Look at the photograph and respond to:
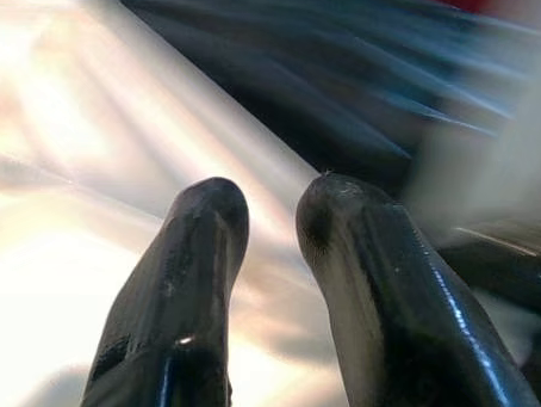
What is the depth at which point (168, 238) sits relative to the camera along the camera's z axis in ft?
0.242

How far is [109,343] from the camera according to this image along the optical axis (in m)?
0.062

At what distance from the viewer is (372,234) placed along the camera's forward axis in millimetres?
72

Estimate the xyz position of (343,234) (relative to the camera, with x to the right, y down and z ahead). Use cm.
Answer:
(1.1, 0.5, 7.7)

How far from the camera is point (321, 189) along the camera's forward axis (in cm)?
9.4

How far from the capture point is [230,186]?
91 millimetres

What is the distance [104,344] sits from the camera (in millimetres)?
63

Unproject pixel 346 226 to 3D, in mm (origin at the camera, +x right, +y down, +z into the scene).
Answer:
(12, 3, 77)

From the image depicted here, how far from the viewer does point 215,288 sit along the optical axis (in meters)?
0.065

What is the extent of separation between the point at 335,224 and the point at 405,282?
0.80 inches

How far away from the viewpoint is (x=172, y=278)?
0.065 metres

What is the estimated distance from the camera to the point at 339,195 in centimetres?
8.7

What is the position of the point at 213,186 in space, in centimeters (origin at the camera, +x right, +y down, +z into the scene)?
(-1.0, -0.3, 8.9)
